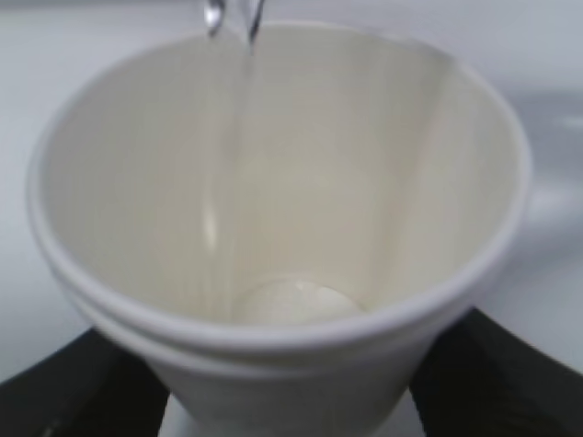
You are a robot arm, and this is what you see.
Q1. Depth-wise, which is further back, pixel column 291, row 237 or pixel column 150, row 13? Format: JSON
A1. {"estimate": "pixel column 150, row 13"}

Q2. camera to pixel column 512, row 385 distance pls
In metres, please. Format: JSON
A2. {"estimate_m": 0.071}

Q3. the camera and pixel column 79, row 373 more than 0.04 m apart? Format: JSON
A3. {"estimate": true}

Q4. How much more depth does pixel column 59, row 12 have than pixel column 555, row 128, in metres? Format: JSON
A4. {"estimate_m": 0.079}

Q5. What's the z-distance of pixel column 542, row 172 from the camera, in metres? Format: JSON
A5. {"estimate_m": 0.208}

